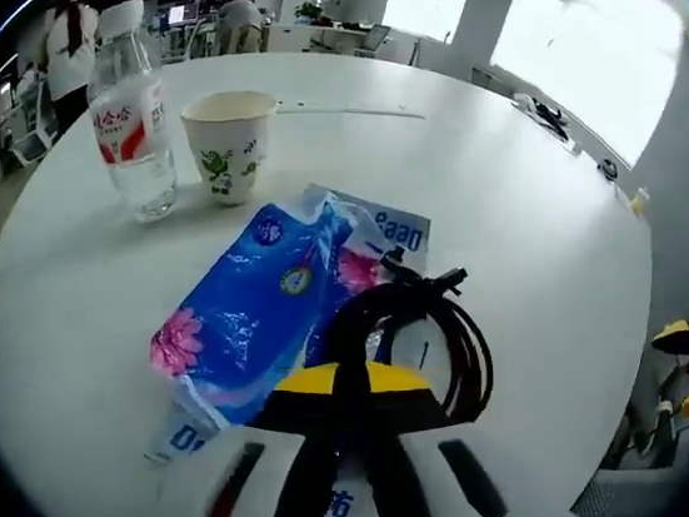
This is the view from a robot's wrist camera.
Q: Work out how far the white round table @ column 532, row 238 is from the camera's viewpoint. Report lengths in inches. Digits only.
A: 10.2
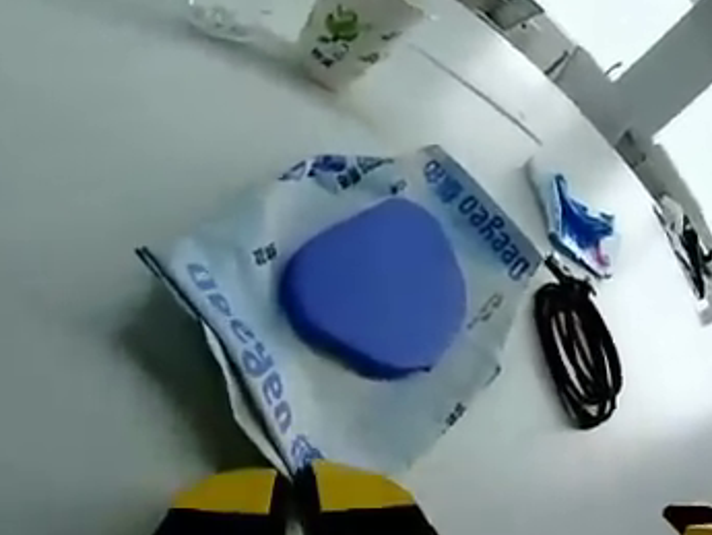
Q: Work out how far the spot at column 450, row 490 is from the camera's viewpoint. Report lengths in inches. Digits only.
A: 6.5
